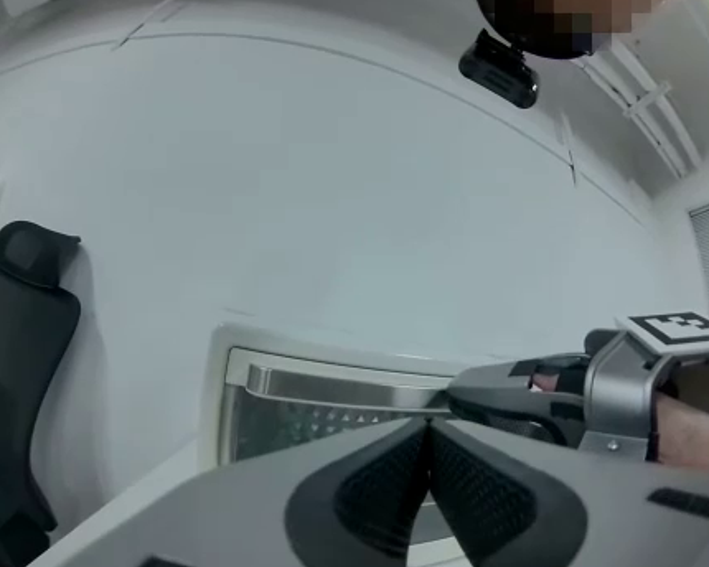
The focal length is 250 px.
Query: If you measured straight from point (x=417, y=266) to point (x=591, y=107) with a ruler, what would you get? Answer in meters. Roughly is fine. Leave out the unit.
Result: 2.47
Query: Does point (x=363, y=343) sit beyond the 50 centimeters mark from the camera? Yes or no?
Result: Yes
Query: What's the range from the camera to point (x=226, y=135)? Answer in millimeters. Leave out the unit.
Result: 710
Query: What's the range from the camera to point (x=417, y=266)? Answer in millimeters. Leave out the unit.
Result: 688
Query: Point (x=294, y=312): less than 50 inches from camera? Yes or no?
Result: Yes
